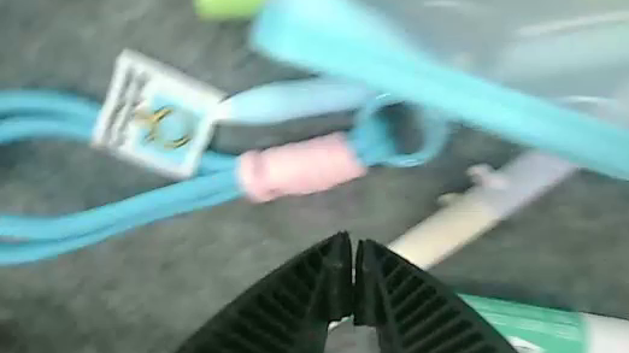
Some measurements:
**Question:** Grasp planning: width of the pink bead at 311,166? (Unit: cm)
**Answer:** The pink bead at 311,166: about 1.6 centimetres.

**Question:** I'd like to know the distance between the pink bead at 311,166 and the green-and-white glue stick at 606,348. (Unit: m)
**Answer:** I'd say 0.113 metres.

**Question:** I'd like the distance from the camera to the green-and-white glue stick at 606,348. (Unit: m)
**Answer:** Roughly 0.180 metres.

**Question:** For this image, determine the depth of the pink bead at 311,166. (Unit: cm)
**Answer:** The pink bead at 311,166 sits about 16.1 centimetres away.

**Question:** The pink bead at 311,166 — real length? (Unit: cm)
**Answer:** That's around 3.5 centimetres.

